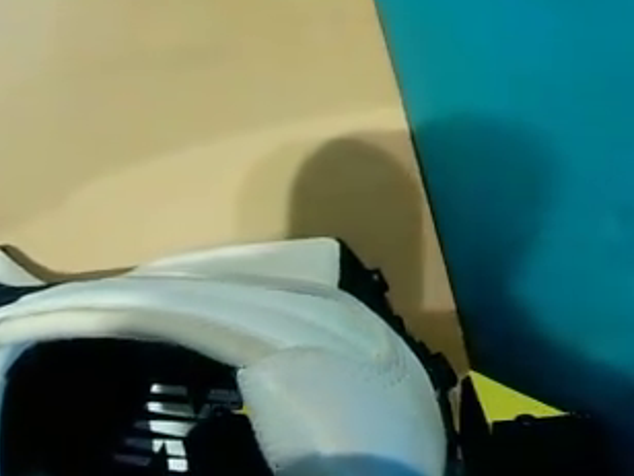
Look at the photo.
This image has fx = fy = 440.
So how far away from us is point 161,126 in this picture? around 16.4 cm
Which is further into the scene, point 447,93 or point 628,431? point 447,93
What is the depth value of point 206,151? around 16.4 cm
